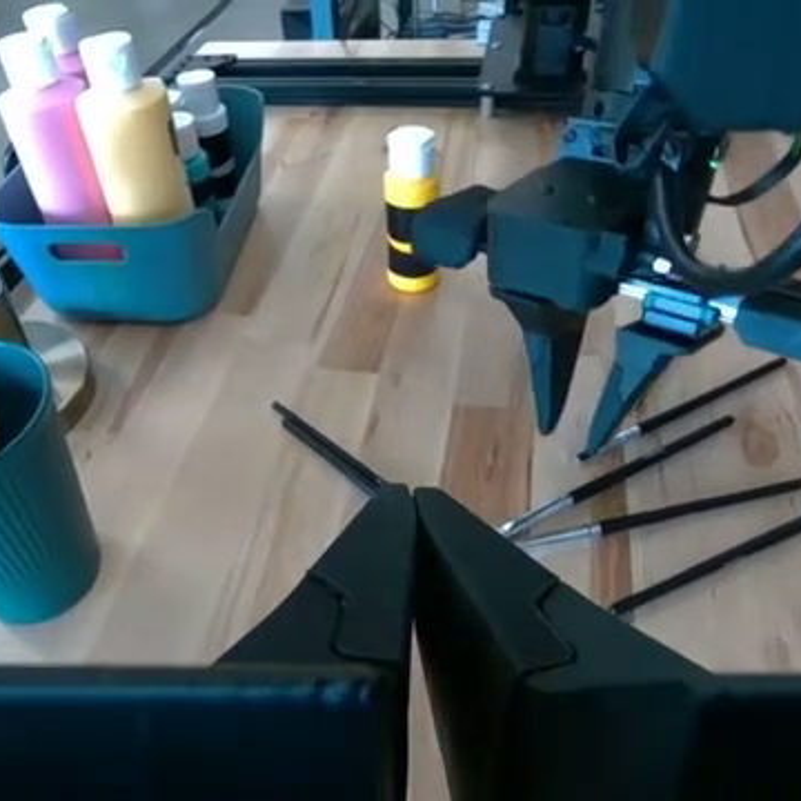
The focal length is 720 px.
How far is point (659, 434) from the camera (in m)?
0.36
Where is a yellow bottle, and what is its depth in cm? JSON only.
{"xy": [125, 110], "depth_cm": 38.1}
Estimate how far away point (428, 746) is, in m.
0.26
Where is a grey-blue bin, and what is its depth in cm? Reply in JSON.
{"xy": [154, 288], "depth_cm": 43.8}
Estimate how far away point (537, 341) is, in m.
0.33
